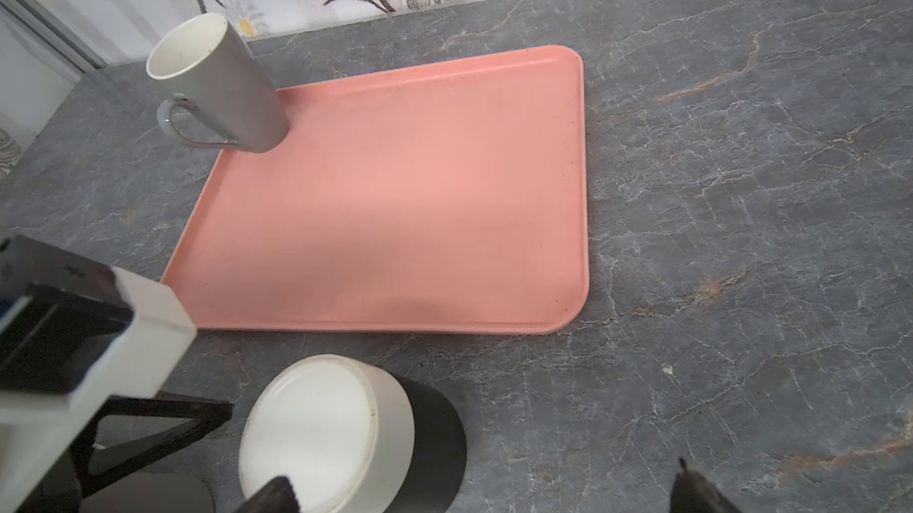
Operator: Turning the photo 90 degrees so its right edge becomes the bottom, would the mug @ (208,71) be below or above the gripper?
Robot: Above
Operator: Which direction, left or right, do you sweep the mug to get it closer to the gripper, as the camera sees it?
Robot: Right
